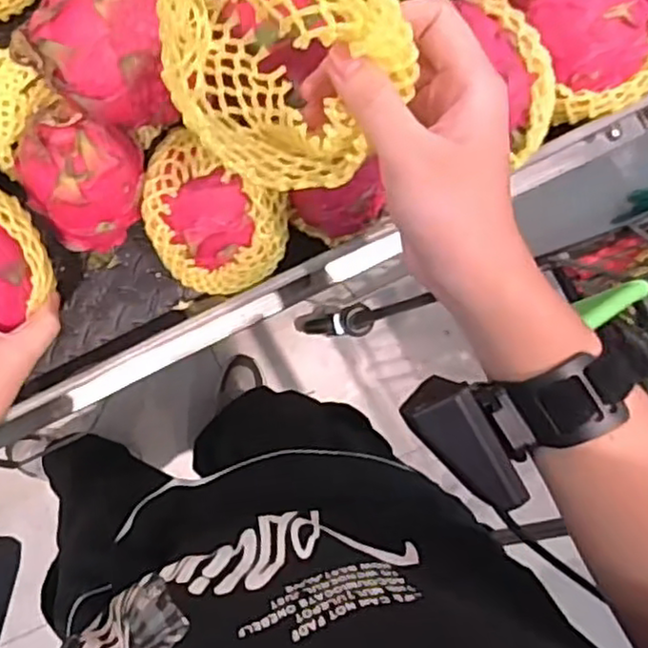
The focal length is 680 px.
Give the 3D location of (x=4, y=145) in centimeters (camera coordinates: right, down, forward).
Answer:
(-20.7, -11.6, 41.0)

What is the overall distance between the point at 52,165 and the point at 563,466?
12.94 inches

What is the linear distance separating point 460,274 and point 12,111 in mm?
289

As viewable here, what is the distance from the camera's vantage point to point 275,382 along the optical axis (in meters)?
1.420

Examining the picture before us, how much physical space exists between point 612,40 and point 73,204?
0.354 m

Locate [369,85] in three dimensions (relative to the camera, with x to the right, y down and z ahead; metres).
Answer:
(0.016, -0.102, 0.305)

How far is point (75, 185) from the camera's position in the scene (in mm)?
410

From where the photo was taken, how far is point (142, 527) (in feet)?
1.626

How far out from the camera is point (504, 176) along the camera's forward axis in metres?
0.329

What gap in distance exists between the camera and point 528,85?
0.474m

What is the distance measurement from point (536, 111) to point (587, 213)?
116.3 centimetres

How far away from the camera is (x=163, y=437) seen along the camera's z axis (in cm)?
139.2

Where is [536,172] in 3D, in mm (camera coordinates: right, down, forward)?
(164, -123, 617)

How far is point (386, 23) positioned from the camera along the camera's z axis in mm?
295

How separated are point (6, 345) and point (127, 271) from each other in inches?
6.14

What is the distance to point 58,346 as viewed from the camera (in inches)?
19.31

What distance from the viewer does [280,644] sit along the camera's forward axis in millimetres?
278

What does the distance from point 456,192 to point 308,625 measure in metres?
0.196
